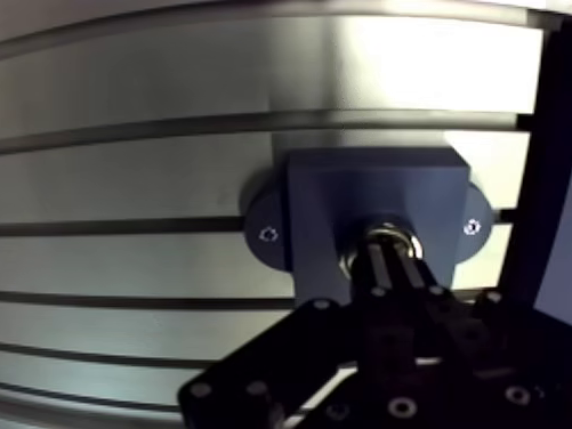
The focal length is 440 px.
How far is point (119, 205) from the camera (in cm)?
20.3
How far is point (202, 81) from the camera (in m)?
0.176
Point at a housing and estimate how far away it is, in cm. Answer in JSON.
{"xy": [377, 187], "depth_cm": 17.5}
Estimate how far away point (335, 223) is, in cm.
18.1
